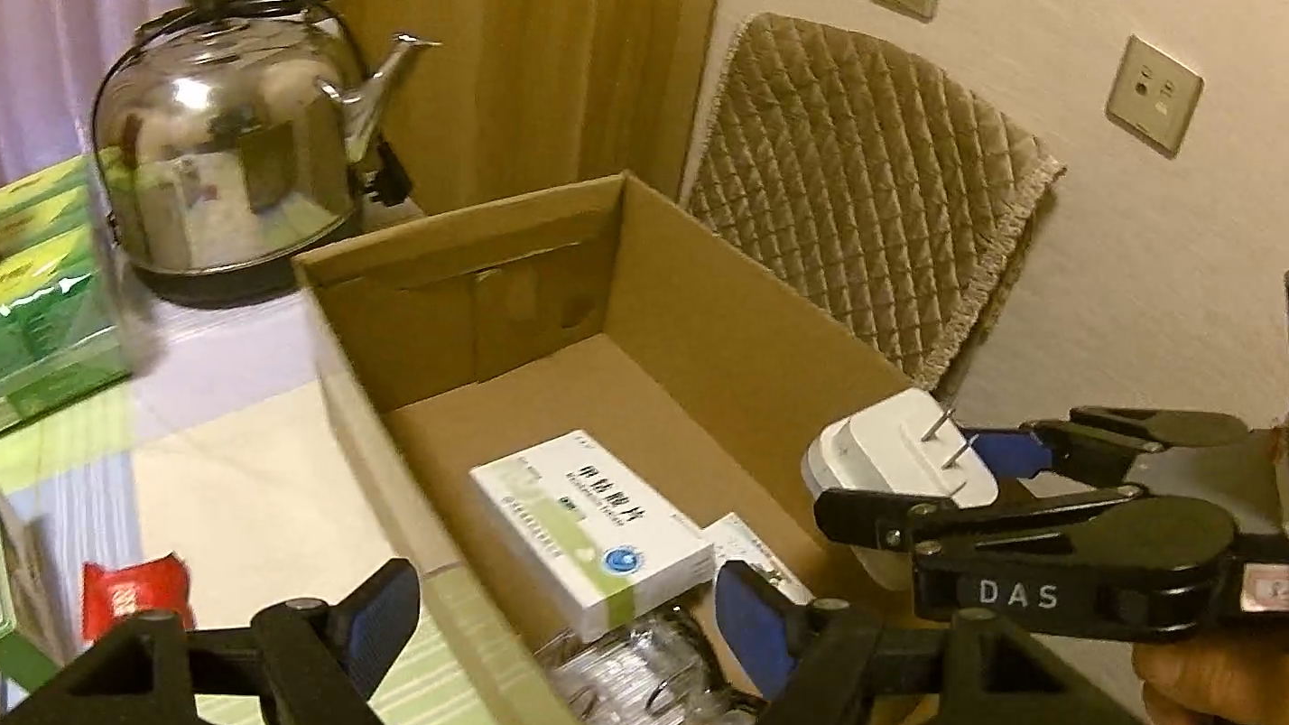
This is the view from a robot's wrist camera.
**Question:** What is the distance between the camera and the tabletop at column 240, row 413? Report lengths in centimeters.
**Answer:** 37.8 centimeters.

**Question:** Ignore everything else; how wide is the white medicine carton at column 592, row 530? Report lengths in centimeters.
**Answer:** Something like 7.3 centimeters.

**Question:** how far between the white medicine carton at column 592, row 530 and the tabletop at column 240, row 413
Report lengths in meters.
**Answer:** Approximately 0.233 meters.

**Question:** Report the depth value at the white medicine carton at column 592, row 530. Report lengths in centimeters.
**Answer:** Estimated at 30.6 centimeters.

